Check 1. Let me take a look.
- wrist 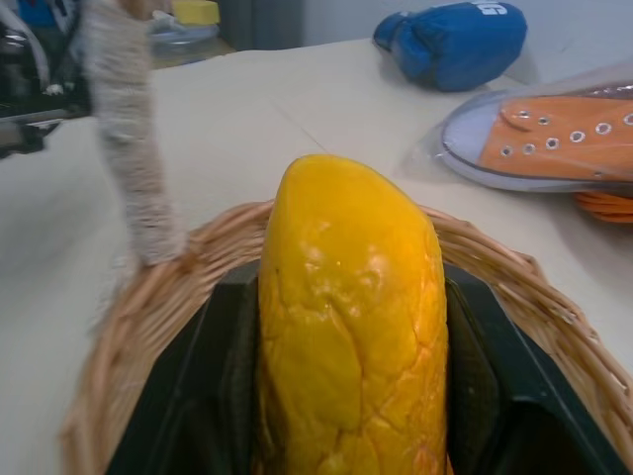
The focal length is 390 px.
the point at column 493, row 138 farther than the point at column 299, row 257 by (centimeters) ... 33
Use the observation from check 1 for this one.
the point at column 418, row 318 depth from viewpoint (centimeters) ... 6
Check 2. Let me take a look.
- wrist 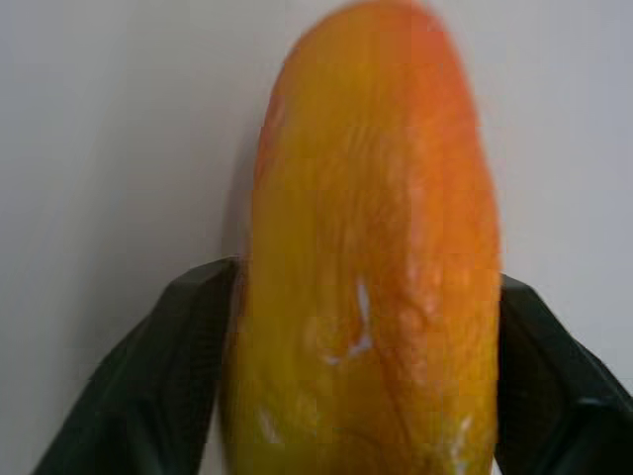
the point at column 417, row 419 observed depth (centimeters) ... 5
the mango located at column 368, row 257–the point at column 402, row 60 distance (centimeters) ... 3
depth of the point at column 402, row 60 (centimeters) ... 6
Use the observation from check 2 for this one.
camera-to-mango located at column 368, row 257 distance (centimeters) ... 6
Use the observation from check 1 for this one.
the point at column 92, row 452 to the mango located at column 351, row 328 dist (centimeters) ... 10
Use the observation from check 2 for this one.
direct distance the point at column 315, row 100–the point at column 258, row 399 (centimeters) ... 5
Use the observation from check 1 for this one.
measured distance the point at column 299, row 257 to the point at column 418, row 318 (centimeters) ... 2
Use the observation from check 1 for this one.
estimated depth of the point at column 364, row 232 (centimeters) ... 7
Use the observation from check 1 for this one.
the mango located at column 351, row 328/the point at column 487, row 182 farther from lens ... point at column 487, row 182
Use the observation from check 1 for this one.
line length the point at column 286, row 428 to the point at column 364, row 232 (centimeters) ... 3
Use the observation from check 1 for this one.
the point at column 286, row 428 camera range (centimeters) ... 6
